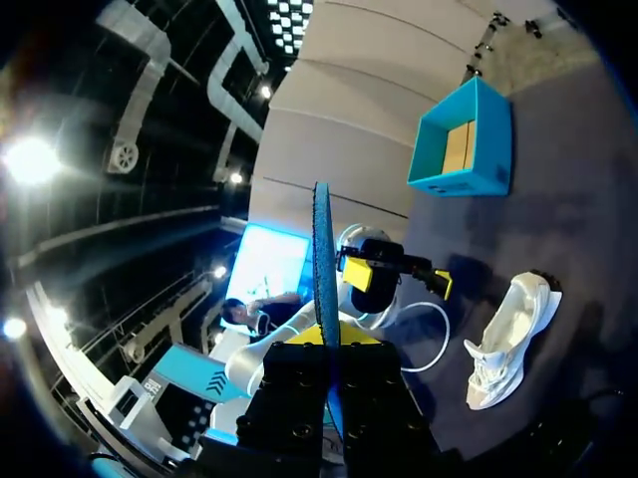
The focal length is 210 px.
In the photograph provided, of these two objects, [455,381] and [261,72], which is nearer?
[455,381]

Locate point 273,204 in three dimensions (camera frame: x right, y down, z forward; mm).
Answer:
(-586, -397, 1981)

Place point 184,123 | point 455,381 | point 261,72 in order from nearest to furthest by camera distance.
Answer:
point 455,381
point 184,123
point 261,72

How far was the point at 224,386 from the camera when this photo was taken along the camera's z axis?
184.4cm

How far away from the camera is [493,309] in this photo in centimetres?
35.6

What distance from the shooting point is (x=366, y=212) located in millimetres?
1992

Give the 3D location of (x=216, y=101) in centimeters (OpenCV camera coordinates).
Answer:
(-274.8, -340.0, 351.4)

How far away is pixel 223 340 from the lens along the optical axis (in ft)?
9.934

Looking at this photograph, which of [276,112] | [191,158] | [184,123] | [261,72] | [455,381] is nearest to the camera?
[455,381]

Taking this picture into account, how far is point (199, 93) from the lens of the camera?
9.855 ft

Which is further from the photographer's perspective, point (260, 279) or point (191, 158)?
point (191, 158)

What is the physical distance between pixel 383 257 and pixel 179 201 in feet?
17.224

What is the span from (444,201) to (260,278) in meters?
1.654

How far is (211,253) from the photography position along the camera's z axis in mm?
5395

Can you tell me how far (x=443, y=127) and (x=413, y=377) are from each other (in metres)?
0.934

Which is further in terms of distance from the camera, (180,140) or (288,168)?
(180,140)

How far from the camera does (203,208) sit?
15.747ft

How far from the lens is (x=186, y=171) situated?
3796mm

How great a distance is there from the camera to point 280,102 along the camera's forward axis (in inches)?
60.06

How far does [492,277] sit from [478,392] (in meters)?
0.268

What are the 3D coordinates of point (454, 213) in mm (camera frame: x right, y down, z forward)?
(397, -103, 605)

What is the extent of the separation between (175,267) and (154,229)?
1.340 meters

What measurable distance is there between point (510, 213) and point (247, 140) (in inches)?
253.00
